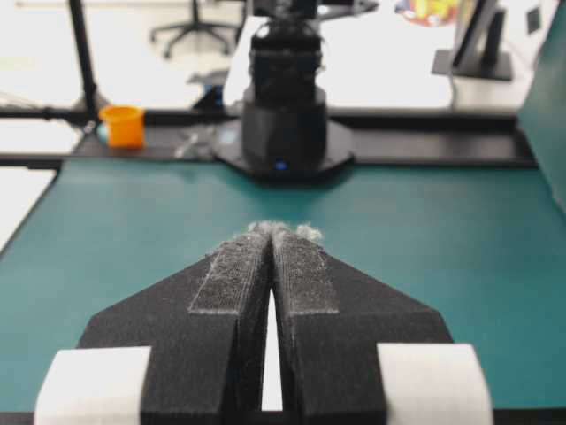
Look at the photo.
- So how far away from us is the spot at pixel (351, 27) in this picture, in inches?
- 64.1 in.
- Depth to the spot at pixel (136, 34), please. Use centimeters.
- 308.1 cm.
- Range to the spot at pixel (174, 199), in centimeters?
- 74.4 cm.
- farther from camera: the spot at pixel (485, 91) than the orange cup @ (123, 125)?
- Yep.
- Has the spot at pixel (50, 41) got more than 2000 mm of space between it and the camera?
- Yep.
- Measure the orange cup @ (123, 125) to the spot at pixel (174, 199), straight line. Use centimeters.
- 18.3 cm.
